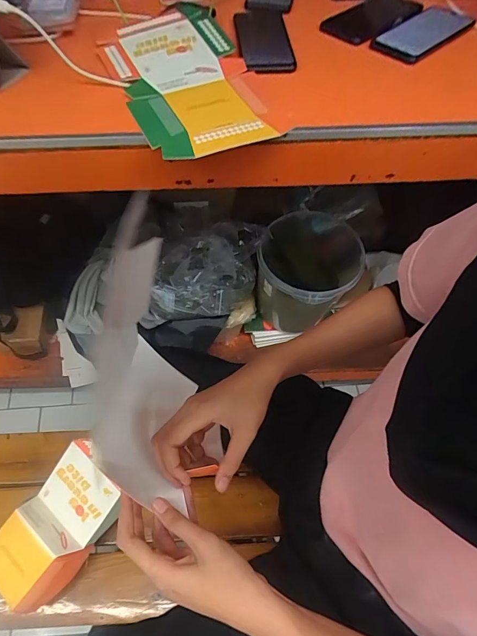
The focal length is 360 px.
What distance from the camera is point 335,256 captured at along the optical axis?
118.6 cm

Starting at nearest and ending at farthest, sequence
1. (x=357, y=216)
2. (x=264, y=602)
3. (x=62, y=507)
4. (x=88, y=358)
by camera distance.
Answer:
(x=264, y=602), (x=62, y=507), (x=88, y=358), (x=357, y=216)

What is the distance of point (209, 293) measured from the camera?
881 mm

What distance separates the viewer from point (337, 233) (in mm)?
1162

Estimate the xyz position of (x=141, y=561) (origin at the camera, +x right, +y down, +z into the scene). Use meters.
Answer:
(-0.073, 0.184, 0.235)

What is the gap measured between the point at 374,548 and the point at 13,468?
56.1 centimetres

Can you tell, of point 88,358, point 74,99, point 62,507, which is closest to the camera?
point 62,507

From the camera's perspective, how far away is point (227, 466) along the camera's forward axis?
0.978 feet

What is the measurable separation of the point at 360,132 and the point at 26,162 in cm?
40.7

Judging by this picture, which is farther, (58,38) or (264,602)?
(58,38)

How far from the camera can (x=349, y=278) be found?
116.6cm

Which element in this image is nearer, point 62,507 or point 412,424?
point 412,424

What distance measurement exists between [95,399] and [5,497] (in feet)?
1.778

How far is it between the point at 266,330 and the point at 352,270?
335 mm

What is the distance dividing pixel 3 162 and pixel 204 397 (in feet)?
1.293

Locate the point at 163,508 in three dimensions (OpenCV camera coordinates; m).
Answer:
(-0.063, 0.161, 0.272)

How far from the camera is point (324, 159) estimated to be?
504 mm

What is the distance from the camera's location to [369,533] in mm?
258

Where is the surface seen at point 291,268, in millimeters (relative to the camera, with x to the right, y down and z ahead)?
(151, -136, 1167)

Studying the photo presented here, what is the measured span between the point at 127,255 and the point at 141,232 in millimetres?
72

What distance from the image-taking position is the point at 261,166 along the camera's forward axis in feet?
1.624

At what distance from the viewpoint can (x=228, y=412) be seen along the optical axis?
1.006ft

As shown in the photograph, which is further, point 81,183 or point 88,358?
point 88,358
